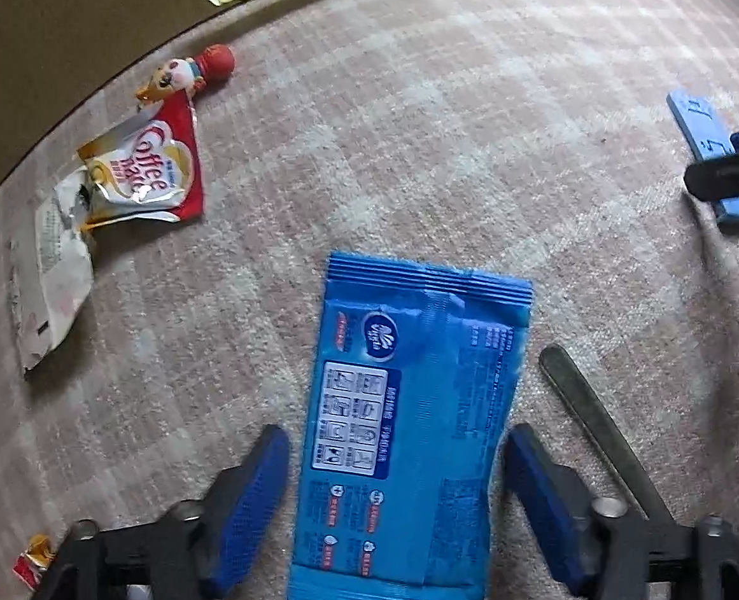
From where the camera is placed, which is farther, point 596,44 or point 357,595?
point 596,44

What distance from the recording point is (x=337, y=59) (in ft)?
0.511

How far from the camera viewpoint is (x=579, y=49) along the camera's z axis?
0.498ft

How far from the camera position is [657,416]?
111 millimetres

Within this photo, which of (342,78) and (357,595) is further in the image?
(342,78)

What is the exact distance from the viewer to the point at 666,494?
0.103 meters

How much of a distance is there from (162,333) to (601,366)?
0.160 meters

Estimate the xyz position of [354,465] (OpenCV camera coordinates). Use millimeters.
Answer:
(-5, 52, 115)

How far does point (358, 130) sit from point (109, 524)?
0.193 meters

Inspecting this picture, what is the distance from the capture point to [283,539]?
113 millimetres

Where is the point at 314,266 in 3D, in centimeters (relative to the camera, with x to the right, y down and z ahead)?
(-1.9, -1.2, 13.4)

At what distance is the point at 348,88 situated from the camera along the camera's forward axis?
0.494ft

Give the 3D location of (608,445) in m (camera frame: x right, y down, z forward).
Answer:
(0.083, 0.050, 0.111)

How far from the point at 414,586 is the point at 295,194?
14.5 cm

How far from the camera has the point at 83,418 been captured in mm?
128

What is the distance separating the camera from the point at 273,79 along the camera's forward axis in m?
0.156

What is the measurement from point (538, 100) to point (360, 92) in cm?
7.7

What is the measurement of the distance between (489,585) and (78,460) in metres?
0.171

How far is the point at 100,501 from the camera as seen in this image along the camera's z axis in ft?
0.392

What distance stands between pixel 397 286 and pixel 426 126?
0.222ft
